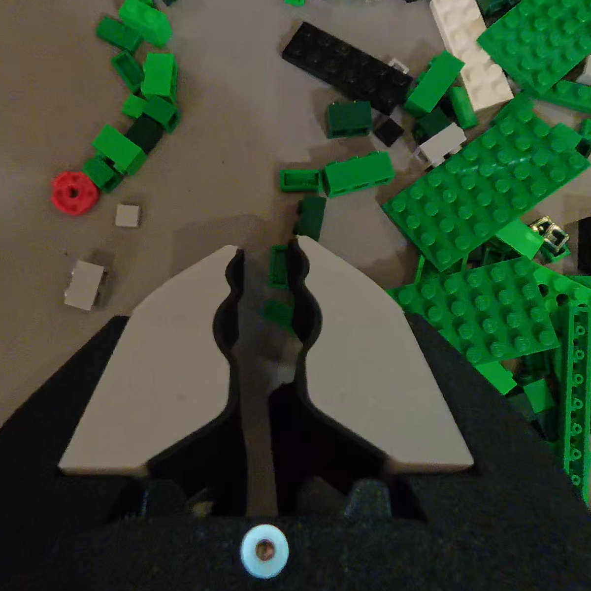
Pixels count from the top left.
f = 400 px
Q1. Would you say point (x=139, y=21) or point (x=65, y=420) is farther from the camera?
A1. Point (x=139, y=21)

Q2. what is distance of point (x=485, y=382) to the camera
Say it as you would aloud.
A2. Three inches

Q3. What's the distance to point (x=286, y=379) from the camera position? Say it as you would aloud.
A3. Six inches

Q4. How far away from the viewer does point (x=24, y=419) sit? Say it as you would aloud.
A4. Three inches

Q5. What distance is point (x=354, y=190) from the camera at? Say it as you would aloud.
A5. Six inches

